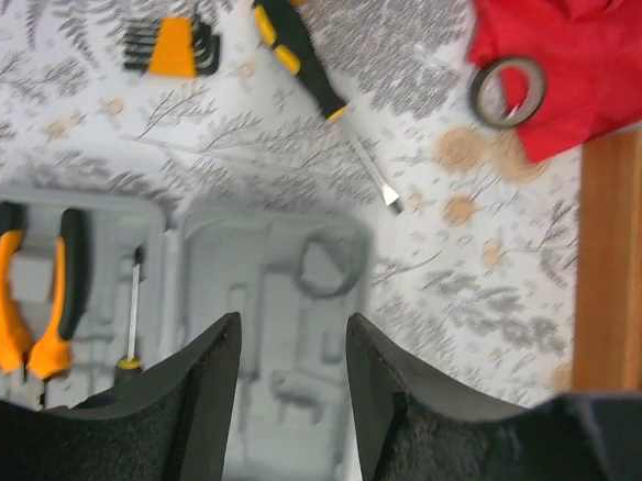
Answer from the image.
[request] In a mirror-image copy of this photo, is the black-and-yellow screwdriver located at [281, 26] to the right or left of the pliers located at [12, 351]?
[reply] left
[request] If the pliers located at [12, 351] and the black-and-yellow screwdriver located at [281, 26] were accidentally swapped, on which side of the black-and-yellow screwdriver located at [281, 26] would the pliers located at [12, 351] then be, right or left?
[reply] right
